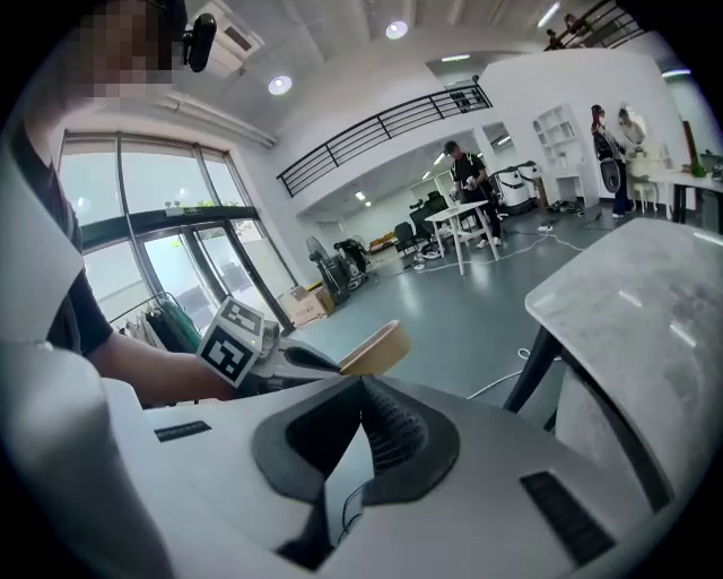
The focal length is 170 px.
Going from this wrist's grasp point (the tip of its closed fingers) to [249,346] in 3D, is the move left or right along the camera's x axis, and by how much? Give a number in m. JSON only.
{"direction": "left", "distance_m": 0.115}

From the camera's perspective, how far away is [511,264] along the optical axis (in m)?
1.532

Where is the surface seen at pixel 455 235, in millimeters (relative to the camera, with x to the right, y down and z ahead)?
(1058, -639, 1761)

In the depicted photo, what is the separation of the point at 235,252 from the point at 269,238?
1060 mm

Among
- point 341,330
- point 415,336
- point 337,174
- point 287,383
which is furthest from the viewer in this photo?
point 337,174

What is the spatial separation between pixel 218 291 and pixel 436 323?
9.051ft

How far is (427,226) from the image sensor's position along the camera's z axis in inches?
112.64

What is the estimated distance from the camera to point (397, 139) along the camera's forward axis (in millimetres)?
3152

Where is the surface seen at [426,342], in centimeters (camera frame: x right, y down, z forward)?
(49.9, 39.9, 127.5)

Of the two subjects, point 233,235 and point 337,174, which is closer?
point 233,235

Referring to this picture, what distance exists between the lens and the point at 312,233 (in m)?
4.674

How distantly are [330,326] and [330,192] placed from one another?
332.3cm

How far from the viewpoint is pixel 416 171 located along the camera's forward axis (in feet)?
17.085

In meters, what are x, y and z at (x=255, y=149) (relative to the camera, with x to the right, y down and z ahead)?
(-2.707, -3.579, 3.135)

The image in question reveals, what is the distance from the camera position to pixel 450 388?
2.723ft

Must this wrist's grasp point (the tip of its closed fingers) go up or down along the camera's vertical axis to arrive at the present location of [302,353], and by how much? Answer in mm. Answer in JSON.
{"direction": "down", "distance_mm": 45}

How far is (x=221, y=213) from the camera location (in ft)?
7.530

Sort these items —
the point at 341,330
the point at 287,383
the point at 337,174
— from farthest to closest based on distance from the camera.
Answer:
the point at 337,174
the point at 341,330
the point at 287,383

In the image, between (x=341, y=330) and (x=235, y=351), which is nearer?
(x=235, y=351)

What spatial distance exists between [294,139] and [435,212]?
4061 millimetres

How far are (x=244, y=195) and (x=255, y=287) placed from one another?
2189mm

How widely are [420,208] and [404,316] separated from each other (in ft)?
9.120

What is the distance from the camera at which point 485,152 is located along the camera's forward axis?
2939 mm

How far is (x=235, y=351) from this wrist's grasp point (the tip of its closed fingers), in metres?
0.141

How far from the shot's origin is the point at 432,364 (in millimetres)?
1055

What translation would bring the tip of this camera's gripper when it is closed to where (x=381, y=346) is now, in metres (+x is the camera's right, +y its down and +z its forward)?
(0.035, 0.033, 0.152)

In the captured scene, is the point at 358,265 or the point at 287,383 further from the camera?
the point at 358,265
